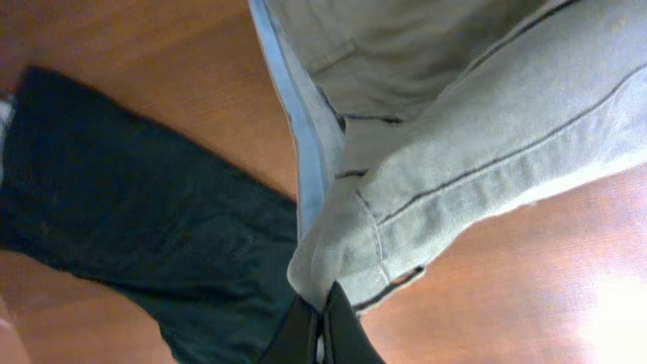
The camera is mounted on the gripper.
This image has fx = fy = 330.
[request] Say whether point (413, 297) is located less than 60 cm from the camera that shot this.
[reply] Yes
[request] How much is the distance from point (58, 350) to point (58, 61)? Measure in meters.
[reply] 0.436 m
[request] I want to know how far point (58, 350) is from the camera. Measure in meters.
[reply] 0.510 m
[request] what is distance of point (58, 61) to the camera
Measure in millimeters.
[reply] 417 mm
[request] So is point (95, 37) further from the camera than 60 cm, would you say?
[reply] No
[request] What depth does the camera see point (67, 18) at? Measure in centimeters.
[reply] 40.3 cm
